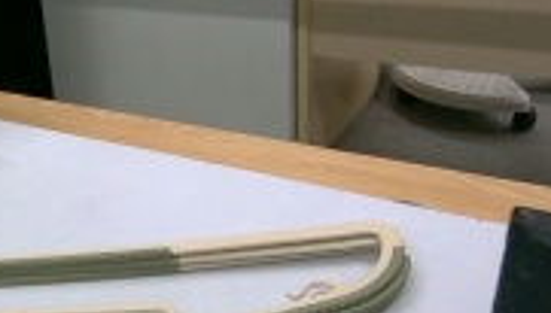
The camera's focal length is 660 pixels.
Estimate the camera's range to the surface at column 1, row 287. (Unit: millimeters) The surface at column 1, row 287 sits about 390 millimeters away.
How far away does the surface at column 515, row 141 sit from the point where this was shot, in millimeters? About 1889 millimeters from the camera.
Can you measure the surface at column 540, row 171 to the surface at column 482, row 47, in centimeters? About 42.4 centimeters, straight-line.
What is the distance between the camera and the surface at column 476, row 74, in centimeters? 199.3 centimeters, roughly.
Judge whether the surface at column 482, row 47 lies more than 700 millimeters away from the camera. yes
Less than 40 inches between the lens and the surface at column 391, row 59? no
